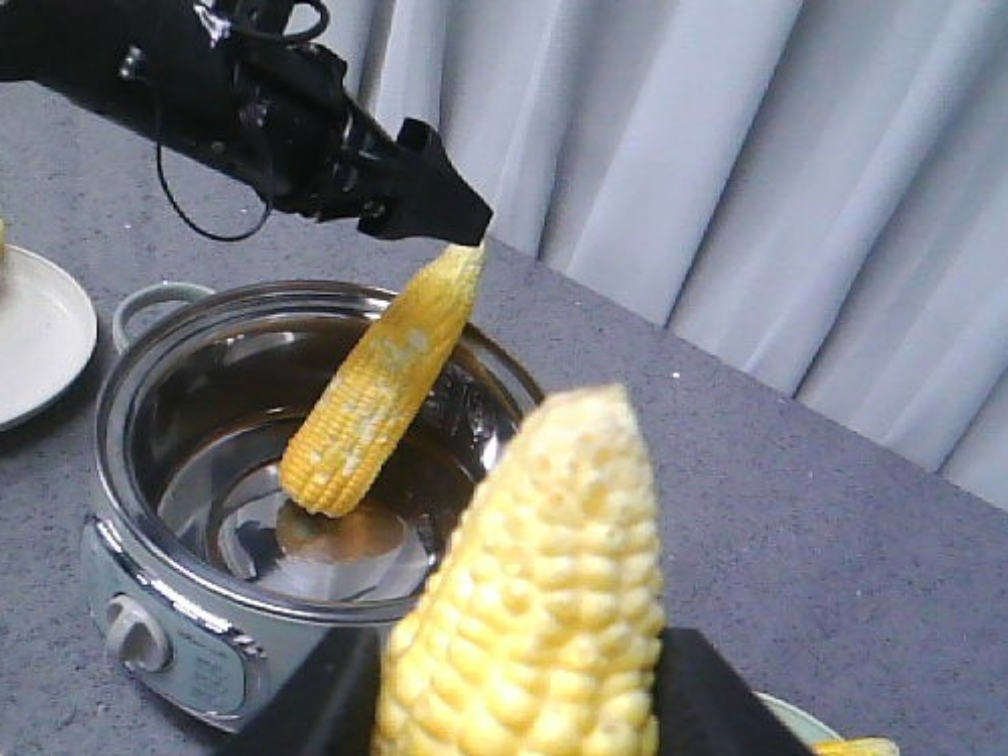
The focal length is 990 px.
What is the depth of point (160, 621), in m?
0.445
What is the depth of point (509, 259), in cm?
87.9
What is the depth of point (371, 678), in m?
0.105
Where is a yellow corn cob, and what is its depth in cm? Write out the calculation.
Position in the image: (515, 726)
Edges: (384, 672), (650, 682)
Size in the image = √((650 − 384)² + (682 − 672)²) = 266 px
Physical size ≈ 3.0 cm
Depth = focal length × physical size ÷ size in the image = 990 × 3.0 ÷ 266 = 11.2 cm
